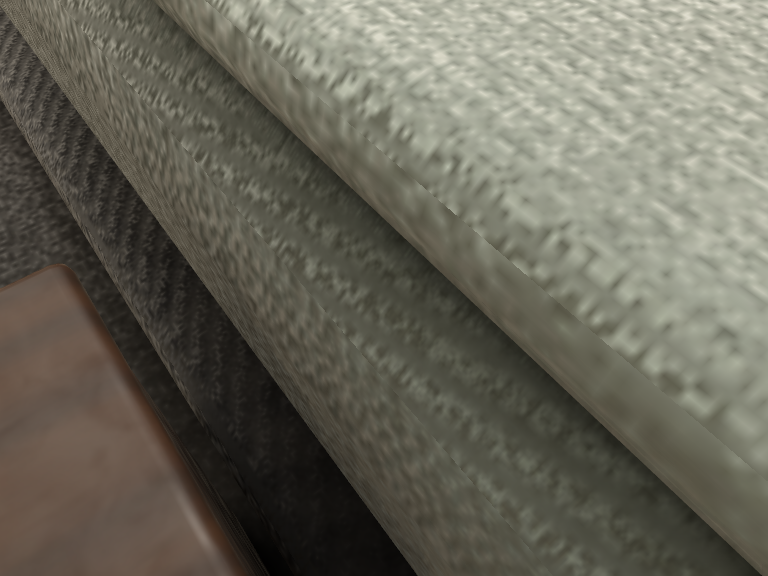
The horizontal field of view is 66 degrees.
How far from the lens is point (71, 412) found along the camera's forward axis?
27.2 centimetres

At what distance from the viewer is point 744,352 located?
0.429ft

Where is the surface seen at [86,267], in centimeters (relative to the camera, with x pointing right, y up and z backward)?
(-46.5, 3.2, -92.2)

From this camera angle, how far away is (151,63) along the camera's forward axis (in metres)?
0.33

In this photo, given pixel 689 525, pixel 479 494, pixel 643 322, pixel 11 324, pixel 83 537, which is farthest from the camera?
pixel 11 324

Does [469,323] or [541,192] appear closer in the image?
[541,192]

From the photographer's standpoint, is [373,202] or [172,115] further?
[172,115]

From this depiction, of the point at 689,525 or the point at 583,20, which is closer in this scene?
the point at 689,525

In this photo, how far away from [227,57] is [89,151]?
48.9cm

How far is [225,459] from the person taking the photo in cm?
47.9

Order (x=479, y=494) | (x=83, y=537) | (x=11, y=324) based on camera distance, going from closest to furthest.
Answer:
(x=479, y=494) < (x=83, y=537) < (x=11, y=324)

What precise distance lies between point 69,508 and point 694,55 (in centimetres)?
29.3

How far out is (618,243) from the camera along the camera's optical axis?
149mm

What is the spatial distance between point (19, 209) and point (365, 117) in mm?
1014

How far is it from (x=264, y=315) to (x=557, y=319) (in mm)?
176

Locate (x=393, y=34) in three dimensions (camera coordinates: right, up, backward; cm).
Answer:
(0.3, 8.8, -20.6)

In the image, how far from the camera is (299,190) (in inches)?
10.18

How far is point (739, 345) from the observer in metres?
0.13

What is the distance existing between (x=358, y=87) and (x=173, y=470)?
179 mm

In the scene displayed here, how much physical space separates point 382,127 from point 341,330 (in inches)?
3.38

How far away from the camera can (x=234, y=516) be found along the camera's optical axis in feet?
2.08

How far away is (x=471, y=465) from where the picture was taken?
0.662 ft

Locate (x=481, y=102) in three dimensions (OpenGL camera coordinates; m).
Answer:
(0.030, 0.057, -0.181)
